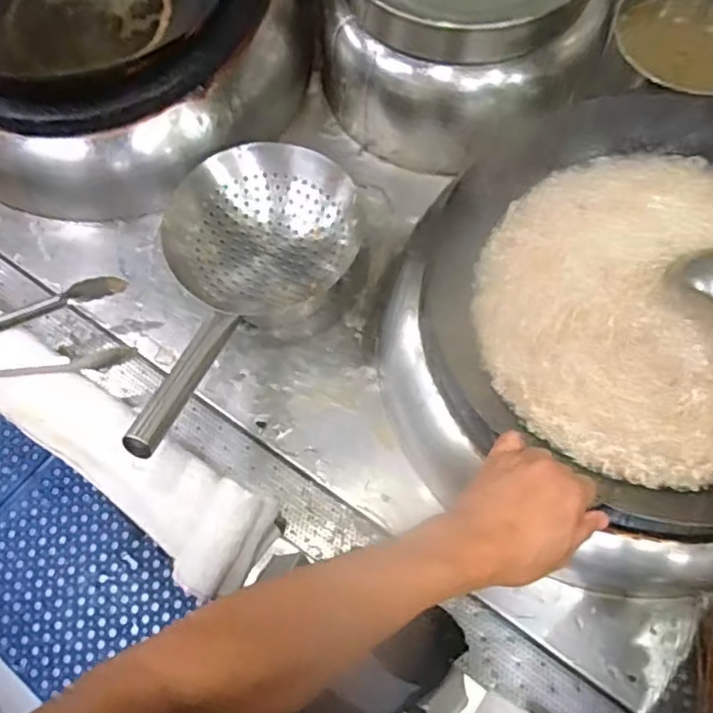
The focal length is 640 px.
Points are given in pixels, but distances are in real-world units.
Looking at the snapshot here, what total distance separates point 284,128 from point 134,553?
3.406 feet

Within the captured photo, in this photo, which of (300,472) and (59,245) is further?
(59,245)

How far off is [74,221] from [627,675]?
89.4 centimetres

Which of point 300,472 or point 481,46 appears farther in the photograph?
point 481,46

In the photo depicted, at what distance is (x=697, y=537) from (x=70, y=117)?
0.84 metres

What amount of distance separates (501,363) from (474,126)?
414mm

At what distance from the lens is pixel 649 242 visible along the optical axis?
71.1cm

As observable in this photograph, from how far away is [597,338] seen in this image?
67.4 cm

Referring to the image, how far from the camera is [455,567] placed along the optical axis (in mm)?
403

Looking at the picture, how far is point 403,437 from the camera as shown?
0.72m

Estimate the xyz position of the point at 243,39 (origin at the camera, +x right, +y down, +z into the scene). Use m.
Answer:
(-0.148, -0.392, 0.887)

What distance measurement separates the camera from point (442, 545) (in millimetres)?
410

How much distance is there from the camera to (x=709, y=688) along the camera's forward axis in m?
0.59

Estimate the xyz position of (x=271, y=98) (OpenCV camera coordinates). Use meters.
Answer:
(-0.121, -0.344, 0.949)

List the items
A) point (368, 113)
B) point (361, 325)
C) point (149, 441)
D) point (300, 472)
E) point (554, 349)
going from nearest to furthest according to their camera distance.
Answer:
1. point (149, 441)
2. point (554, 349)
3. point (300, 472)
4. point (361, 325)
5. point (368, 113)

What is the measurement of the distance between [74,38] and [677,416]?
0.90 metres

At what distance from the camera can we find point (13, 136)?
84.2 centimetres

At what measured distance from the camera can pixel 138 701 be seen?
30.2 cm

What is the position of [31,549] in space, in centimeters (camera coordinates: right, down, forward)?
(-80.2, 48.1, 148.4)

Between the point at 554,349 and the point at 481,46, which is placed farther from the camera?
the point at 481,46

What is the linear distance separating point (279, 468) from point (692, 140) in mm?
563

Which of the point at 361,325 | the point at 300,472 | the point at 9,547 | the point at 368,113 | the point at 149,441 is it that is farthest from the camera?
the point at 9,547

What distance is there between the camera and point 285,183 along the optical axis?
84.0 centimetres
